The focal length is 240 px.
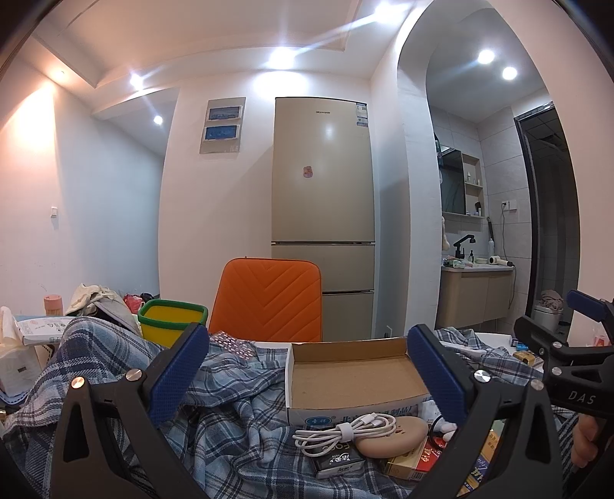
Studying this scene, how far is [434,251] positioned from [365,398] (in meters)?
1.229

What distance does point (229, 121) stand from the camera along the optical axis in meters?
1.557

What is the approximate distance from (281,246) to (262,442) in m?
0.977

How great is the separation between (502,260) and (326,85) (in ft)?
6.865

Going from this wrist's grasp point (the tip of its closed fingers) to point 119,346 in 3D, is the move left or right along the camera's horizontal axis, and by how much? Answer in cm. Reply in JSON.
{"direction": "left", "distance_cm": 15.6}

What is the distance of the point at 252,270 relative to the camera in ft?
2.476

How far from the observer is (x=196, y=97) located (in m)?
1.522

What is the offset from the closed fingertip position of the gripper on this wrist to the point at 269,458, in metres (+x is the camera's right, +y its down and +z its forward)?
(-0.037, 0.168, 0.040)

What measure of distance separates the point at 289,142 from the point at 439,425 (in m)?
1.229

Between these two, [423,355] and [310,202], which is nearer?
[423,355]

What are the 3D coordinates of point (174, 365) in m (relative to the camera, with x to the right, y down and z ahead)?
(-0.049, 0.041, 0.071)

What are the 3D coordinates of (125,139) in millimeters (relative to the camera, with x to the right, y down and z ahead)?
(-2424, -1571, 2179)

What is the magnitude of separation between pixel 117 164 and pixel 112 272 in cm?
139.1

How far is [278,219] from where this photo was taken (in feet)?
3.695

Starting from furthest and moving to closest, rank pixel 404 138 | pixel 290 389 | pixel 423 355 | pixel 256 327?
1. pixel 404 138
2. pixel 256 327
3. pixel 290 389
4. pixel 423 355

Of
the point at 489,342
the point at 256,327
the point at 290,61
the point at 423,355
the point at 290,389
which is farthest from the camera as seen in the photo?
the point at 290,61

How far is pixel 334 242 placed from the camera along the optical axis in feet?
3.789

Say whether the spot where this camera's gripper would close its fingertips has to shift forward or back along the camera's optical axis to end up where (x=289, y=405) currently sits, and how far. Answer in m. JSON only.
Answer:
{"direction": "forward", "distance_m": 0.110}

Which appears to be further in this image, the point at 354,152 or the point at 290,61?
the point at 290,61

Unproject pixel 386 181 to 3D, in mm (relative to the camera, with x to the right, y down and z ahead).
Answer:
(581, -537, 1571)

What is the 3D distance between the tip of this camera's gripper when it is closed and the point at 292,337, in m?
0.584

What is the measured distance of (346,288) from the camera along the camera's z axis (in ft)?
3.838

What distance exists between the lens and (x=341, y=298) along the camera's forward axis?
1.170m

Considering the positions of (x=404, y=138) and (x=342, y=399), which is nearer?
(x=342, y=399)

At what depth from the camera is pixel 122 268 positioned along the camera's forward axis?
7.955 feet

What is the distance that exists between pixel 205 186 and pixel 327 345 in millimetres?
1559

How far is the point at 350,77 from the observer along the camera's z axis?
5.294ft
